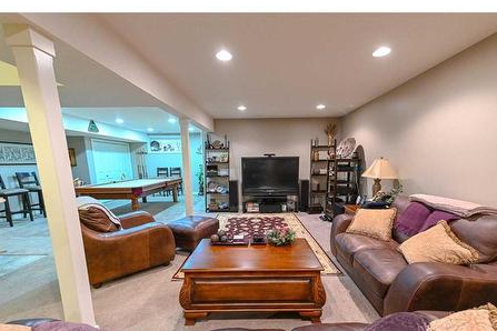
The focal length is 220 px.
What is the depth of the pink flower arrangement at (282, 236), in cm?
222.5
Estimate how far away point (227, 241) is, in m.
2.244
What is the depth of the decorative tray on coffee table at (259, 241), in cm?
227.5
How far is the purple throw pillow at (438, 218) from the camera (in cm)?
208.4
